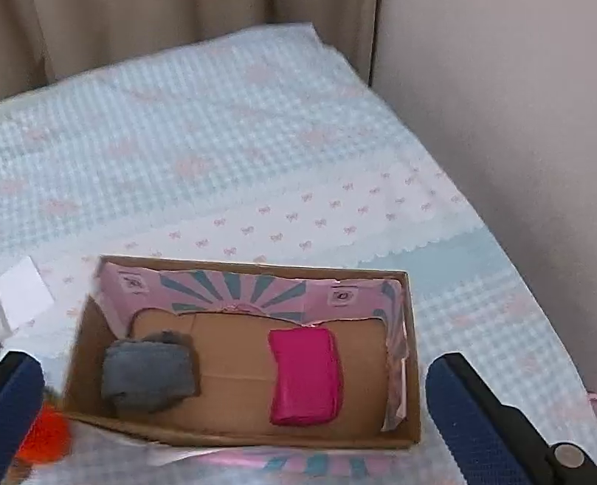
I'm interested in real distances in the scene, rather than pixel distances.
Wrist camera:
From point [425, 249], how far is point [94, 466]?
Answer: 480mm
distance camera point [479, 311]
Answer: 536mm
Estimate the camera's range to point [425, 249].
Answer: 586mm
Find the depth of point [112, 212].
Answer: 604mm
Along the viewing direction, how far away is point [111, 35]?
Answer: 820mm
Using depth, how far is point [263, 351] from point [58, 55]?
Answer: 751mm
